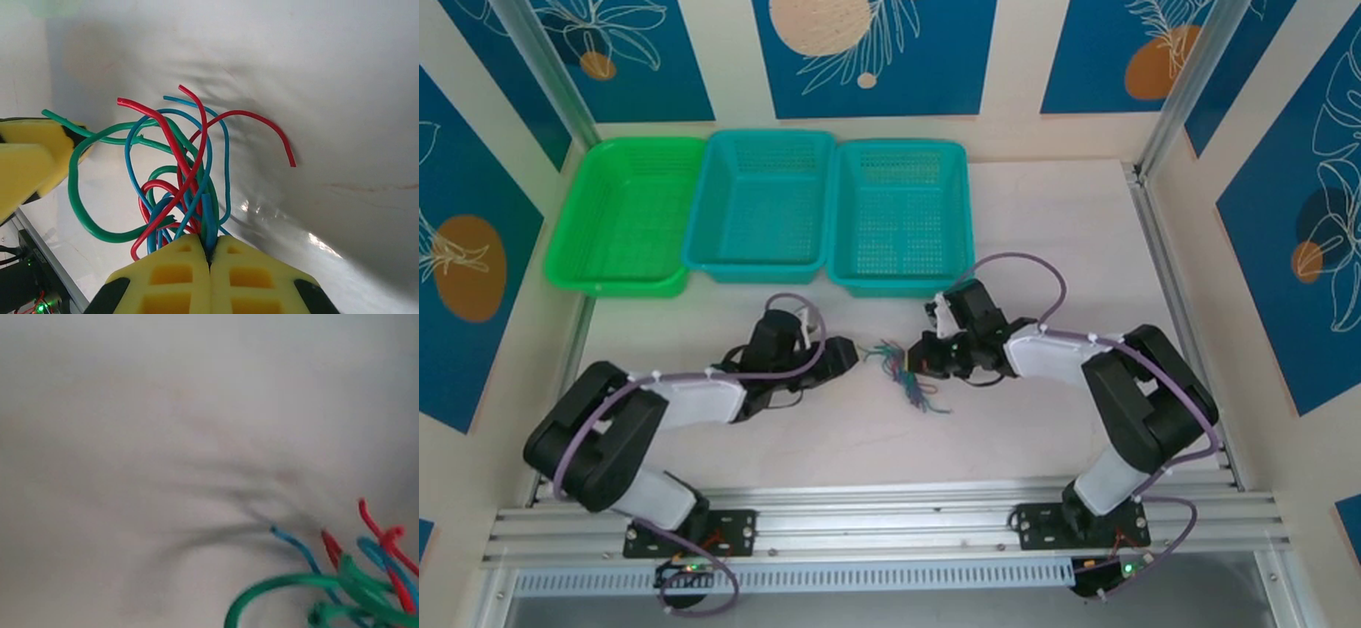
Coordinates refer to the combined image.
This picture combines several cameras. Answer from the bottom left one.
Which of these is closer to the viewer: point (161, 320) or point (74, 607)? Tell me briefly. -> Point (74, 607) is closer.
Where along the depth axis is point (231, 538), counting from the camera? Use cm. Tell me briefly. -> It's roughly 15.6 cm from the lens.
Which of these two is further from the camera: point (412, 488), point (175, 460)? Tell me briefly. -> That would be point (412, 488).
